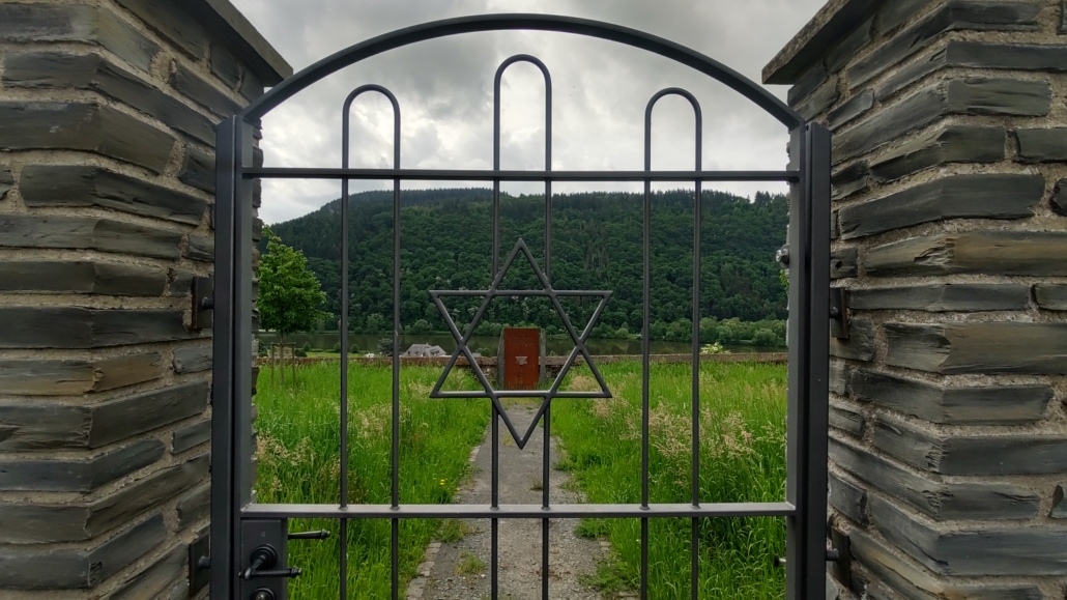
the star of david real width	36 cm.
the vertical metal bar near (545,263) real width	10 cm.
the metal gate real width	109 cm.
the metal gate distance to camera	106 cm.
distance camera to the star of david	106 cm.
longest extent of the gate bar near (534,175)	99 cm.
